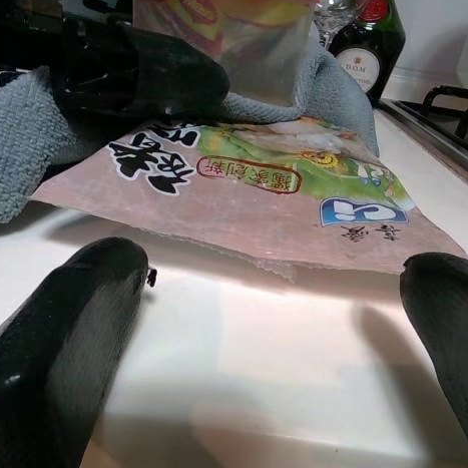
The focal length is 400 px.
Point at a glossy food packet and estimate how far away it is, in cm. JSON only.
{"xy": [265, 201], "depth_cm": 14.0}
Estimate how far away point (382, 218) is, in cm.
13.8
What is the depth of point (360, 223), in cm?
13.4
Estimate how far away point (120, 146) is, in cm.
14.3
